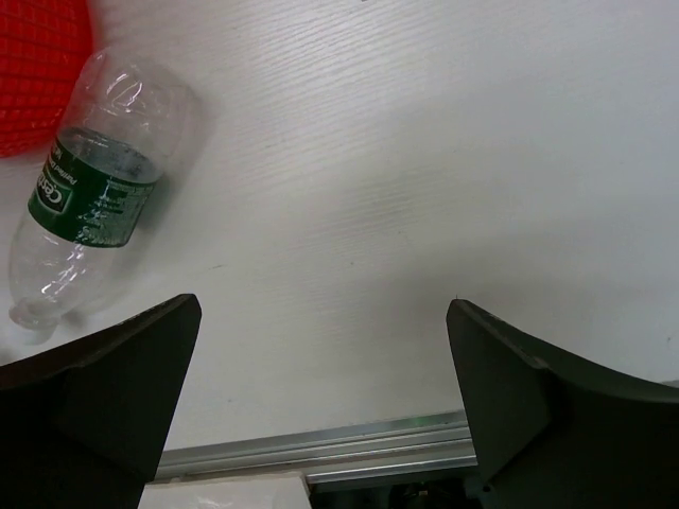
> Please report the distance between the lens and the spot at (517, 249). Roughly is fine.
0.28 metres
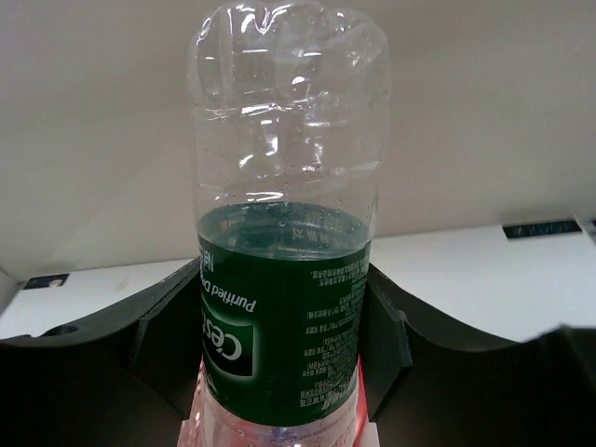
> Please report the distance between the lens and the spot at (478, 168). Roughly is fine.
0.54 metres
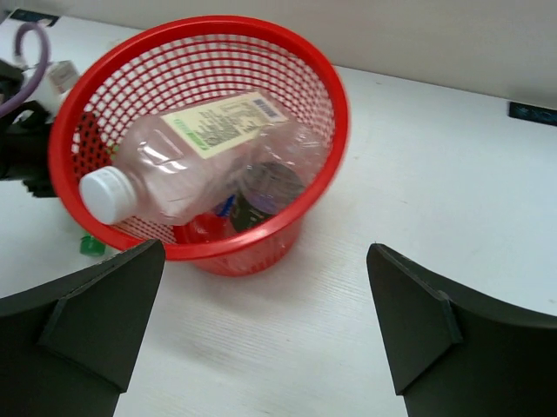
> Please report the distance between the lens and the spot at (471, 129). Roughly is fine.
0.53 metres
